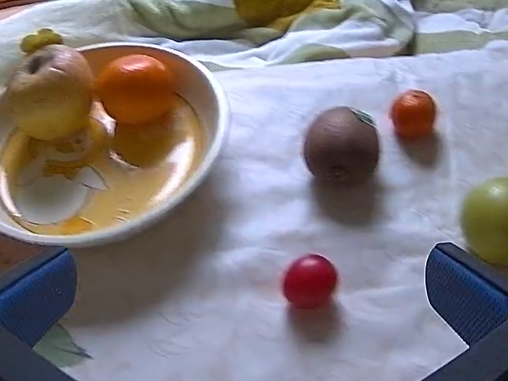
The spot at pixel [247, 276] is 0.0 cm above the work surface.
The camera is 29.1 cm above the work surface.
